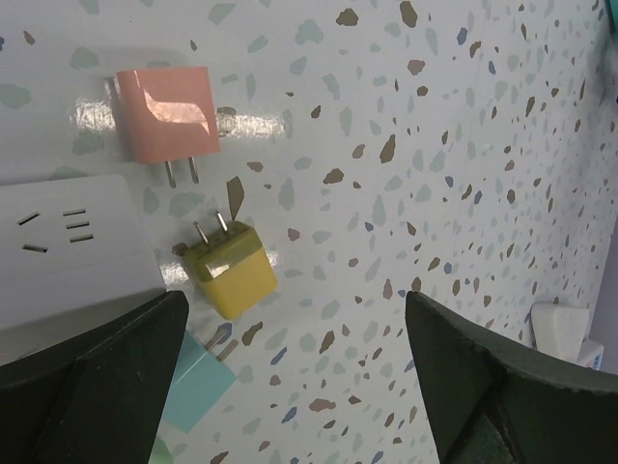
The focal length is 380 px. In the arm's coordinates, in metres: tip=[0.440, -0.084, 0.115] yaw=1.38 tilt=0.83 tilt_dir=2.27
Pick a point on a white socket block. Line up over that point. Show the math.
White socket block: at (68, 242)
Where the gripper would land: (221, 253)
Error right in the image ≈ -0.071 m
Error up in the image ≈ 0.025 m
Image right, in the arm's axes = (cos(yaw), sin(yaw)) = (cos(1.38), sin(1.38)) = (0.190, 0.982)
Image up, in the arm's axes = (-sin(yaw), cos(yaw)) = (-0.982, 0.190)
Move = error right × image right + error up × image up = -0.071 × (0.190, 0.982) + 0.025 × (-0.982, 0.190) = (-0.038, -0.065) m
Target = tip + move = (0.440, -0.084) + (-0.038, -0.065) = (0.402, -0.149) m
Distance to move = √((-0.038)² + (-0.065)²) = 0.075 m
Already lined up (within 0.02 m)? 0.075 ≥ 0.02, so no
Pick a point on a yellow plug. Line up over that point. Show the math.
Yellow plug: at (232, 271)
Where the gripper would land: (221, 253)
Error right in the image ≈ 0.005 m
Error up in the image ≈ -0.011 m
Image right, in the arm's axes = (cos(yaw), sin(yaw)) = (cos(1.38), sin(1.38)) = (0.190, 0.982)
Image up, in the arm's axes = (-sin(yaw), cos(yaw)) = (-0.982, 0.190)
Move = error right × image right + error up × image up = 0.005 × (0.190, 0.982) + (-0.011) × (-0.982, 0.190) = (0.012, 0.003) m
Target = tip + move = (0.440, -0.084) + (0.012, 0.003) = (0.452, -0.081) m
Distance to move = √(0.012² + 0.003²) = 0.012 m
Already lined up (within 0.02 m)? 0.012 < 0.02, so yes
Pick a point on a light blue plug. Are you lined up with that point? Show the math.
Light blue plug: at (198, 382)
Where the gripper would land: (221, 253)
Error right in the image ≈ -0.018 m
Error up in the image ≈ -0.075 m
Image right, in the arm's axes = (cos(yaw), sin(yaw)) = (cos(1.38), sin(1.38)) = (0.190, 0.982)
Image up, in the arm's axes = (-sin(yaw), cos(yaw)) = (-0.982, 0.190)
Move = error right × image right + error up × image up = -0.018 × (0.190, 0.982) + (-0.075) × (-0.982, 0.190) = (0.070, -0.032) m
Target = tip + move = (0.440, -0.084) + (0.070, -0.032) = (0.510, -0.116) m
Distance to move = √(0.070² + (-0.032)²) = 0.077 m
Lined up (within 0.02 m)? 0.077 ≥ 0.02, so no
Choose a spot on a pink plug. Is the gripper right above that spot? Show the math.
Pink plug: at (164, 116)
Where the gripper would land: (221, 253)
Error right in the image ≈ -0.026 m
Error up in the image ≈ 0.071 m
Image right, in the arm's axes = (cos(yaw), sin(yaw)) = (cos(1.38), sin(1.38)) = (0.190, 0.982)
Image up, in the arm's axes = (-sin(yaw), cos(yaw)) = (-0.982, 0.190)
Move = error right × image right + error up × image up = -0.026 × (0.190, 0.982) + 0.071 × (-0.982, 0.190) = (-0.075, -0.012) m
Target = tip + move = (0.440, -0.084) + (-0.075, -0.012) = (0.365, -0.096) m
Distance to move = √((-0.075)² + (-0.012)²) = 0.076 m
Lined up (within 0.02 m)? 0.076 ≥ 0.02, so no
